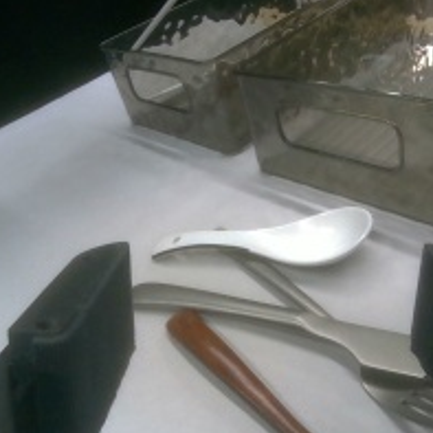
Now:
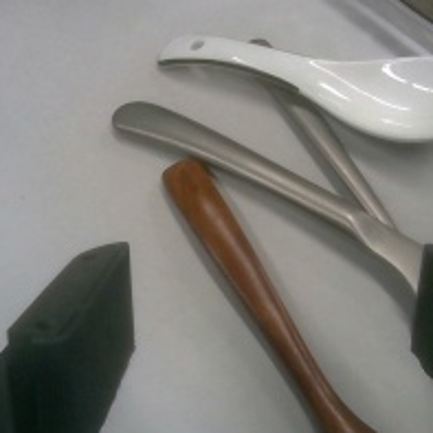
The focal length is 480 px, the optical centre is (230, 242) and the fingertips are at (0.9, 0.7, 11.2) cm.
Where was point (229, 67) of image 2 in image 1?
[200, 247]
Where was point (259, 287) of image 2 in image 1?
[246, 381]
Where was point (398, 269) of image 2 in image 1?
[341, 343]
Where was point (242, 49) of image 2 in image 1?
[207, 235]
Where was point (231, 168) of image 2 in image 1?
[213, 309]
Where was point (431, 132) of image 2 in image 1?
[340, 252]
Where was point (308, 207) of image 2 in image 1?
[269, 319]
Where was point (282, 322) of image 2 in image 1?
[267, 400]
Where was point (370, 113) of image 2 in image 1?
[298, 252]
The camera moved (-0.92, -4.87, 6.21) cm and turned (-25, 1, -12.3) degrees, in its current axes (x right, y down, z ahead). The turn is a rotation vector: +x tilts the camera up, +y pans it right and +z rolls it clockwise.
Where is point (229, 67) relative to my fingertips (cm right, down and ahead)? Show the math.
Same point in image 1: (200, 247)
Lens distortion: small
Without the rotation = (200, 247) rotated by (25, -1, 12.3) degrees = (212, 17)
Shift in y = 17 - 67 = -50 px
Pixels from centre = 17 - 242 = -225 px
Depth = (focal length × move down - pixels from centre × move ahead) / shift = (480 × (-4.87) - (-225) × 6.21) / (-50) = (-2337.6 - (-1397.25)) / (-50) = -940.35 / (-50) = 18.8 cm
Right of the camera = (x - centre x) × depth / focal length = (229 - 230) × 18.8 / 480 = 0.0 cm
Down from the camera = (y - centre y) × depth / focal length = (67 - 242) × 18.8 / 480 = -6.9 cm
Offset = (right, down, depth) - fingertips = (0.0, -6.9, 18.8) - (0.9, 0.7, 11.2) = (-0.9, -7.6, 7.6) cm
Would the fingertips close on that exact spot? no
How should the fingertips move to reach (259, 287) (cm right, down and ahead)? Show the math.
Same point in image 1: (246, 381)
Lens distortion: small
Without the rotation = (246, 381) rotated by (25, -1, 12.3) degrees = (230, 168)
Shift in y = 168 - 287 = -119 px
Pixels from centre = 168 - 242 = -74 px
Depth = (focal length × move down - pixels from centre × move ahead) / shift = (480 × (-4.87) - (-74) × 6.21) / (-119) = (-2337.6 - (-459.54)) / (-119) = -1878.06 / (-119) = 15.8 cm
Right of the camera = (x - centre x) × depth / focal length = (259 - 230) × 15.8 / 480 = 1.0 cm
Down from the camera = (y - centre y) × depth / focal length = (287 - 242) × 15.8 / 480 = 1.5 cm
Offset = (right, down, depth) - fingertips = (1.0, 1.5, 15.8) - (0.9, 0.7, 11.2) = (0.1, 0.8, 4.6) cm
Would the fingertips close on that exact spot? no
